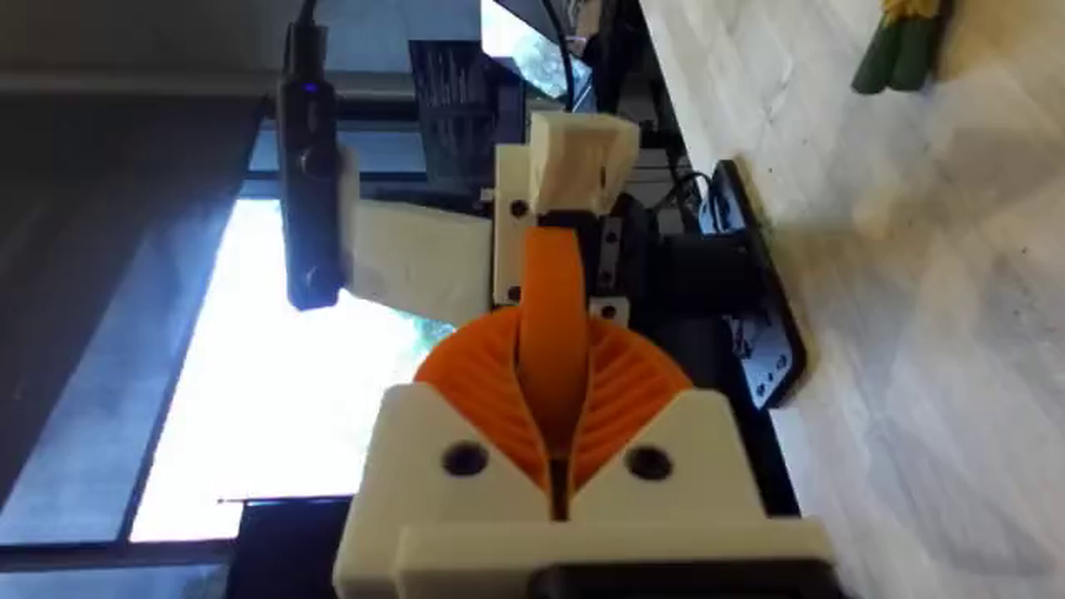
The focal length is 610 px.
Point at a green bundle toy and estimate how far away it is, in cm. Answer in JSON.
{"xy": [904, 47], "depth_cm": 27.6}
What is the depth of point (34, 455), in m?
2.660
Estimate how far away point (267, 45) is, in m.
3.960
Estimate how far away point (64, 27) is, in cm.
368.2
